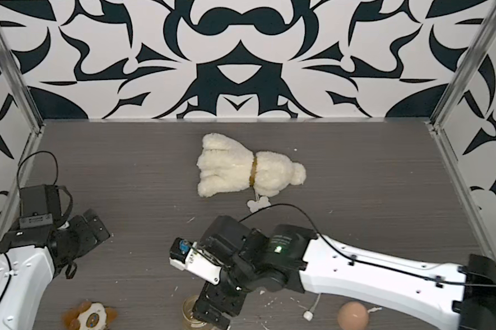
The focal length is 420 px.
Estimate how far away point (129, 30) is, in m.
1.05
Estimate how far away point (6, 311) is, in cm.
47.9
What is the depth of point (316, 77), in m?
1.16
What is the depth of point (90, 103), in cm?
121.7
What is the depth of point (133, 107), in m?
1.24
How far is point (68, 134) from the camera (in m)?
1.22
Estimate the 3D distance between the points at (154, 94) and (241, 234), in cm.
70.2
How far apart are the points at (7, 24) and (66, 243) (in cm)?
62.1
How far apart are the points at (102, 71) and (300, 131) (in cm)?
58.5
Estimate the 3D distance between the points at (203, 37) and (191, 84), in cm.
15.8
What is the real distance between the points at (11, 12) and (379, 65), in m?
0.93
